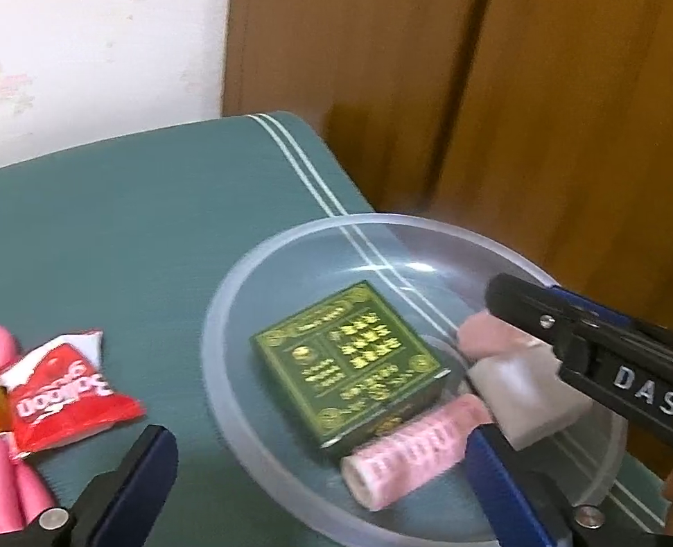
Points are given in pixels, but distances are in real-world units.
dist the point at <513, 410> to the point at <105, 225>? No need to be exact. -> Roughly 27 cm.
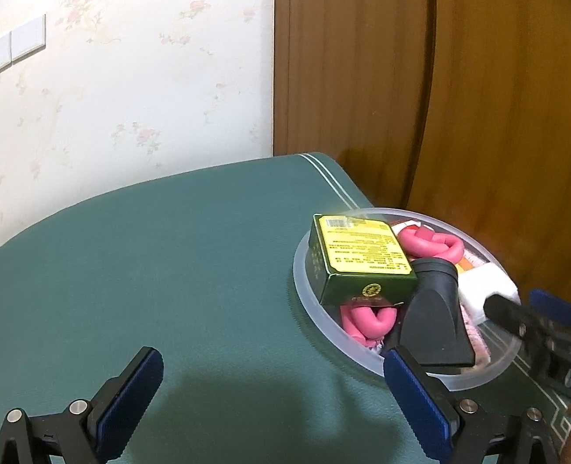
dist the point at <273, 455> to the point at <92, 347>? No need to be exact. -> Roughly 17 cm.
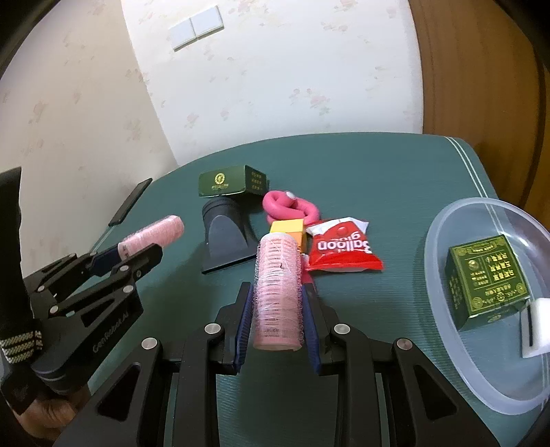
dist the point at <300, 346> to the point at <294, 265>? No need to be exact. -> Roughly 5 cm.
